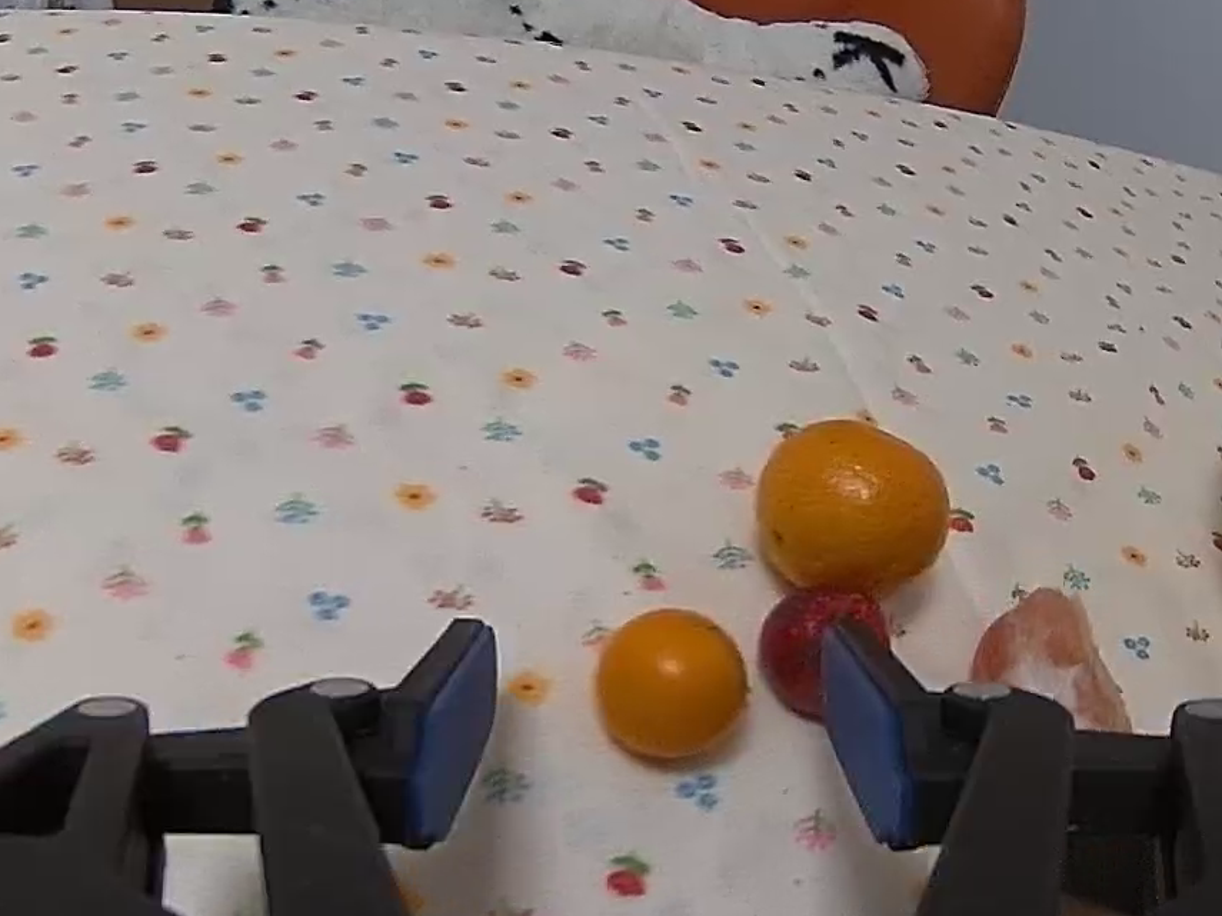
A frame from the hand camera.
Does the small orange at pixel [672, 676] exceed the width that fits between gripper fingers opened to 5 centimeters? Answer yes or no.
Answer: No.
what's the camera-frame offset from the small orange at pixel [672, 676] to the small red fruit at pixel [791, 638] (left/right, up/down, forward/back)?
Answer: 2.1 centimeters to the right / 0.2 centimeters up / 1.8 centimeters forward.
